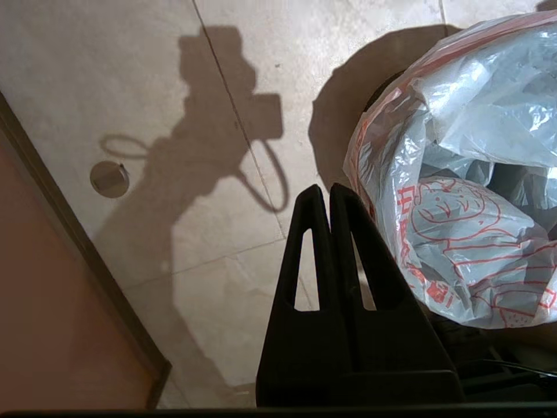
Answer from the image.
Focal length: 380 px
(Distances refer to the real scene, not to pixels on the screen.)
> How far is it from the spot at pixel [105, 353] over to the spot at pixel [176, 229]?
21.9 cm.
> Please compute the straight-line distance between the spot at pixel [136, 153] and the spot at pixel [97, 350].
30.6 cm.
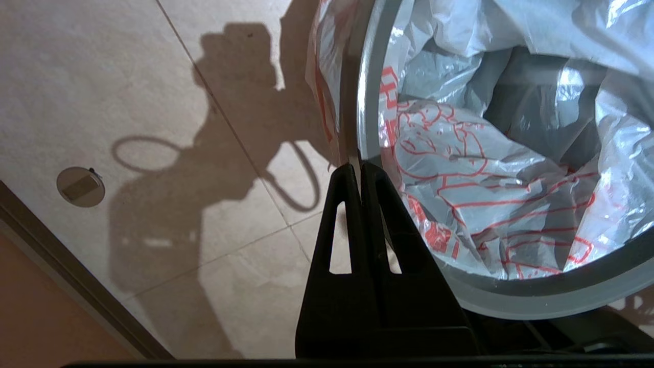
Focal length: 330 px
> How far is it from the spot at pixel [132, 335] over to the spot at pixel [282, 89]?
45.2 cm.
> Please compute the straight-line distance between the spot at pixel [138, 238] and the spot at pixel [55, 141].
16.4 cm.
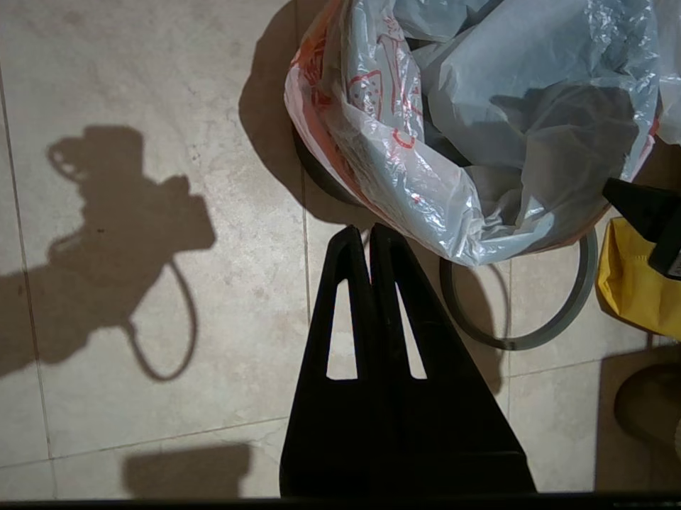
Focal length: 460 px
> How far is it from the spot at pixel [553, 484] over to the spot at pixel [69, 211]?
77.8 cm.
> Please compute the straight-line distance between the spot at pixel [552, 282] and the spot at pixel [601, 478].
35.1 cm.
